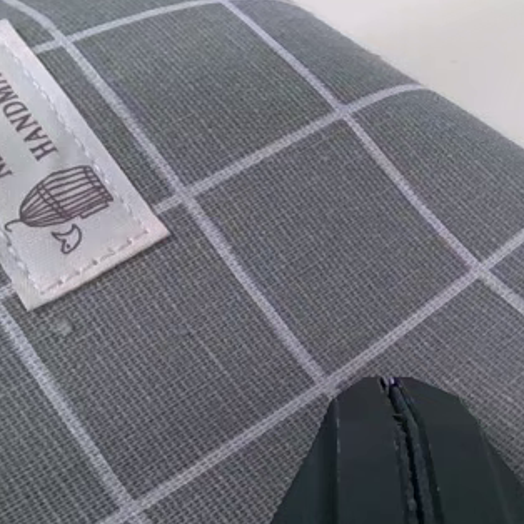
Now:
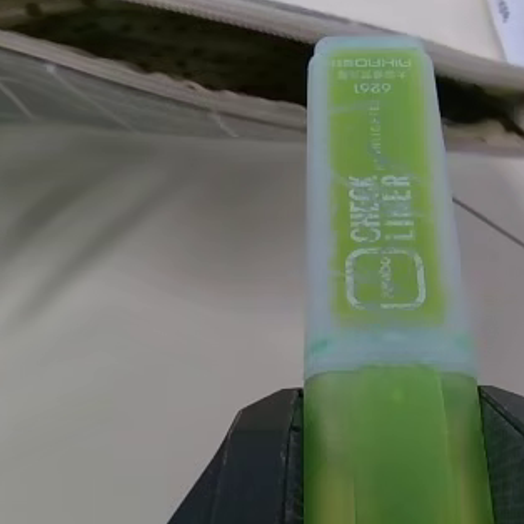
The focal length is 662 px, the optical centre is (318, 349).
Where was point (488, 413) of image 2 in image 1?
on the gripper
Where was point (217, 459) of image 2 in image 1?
on the gripper
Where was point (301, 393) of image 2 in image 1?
on the gripper
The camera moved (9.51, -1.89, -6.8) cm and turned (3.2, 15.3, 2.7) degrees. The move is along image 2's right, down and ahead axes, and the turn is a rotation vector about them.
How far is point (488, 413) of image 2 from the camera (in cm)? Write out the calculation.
Same point in image 1: it moves with the camera, so can't triangulate
Estimated depth ~ 8.7 cm
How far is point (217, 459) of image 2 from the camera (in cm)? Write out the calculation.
Same point in image 1: it moves with the camera, so can't triangulate
Estimated depth ~ 7.4 cm
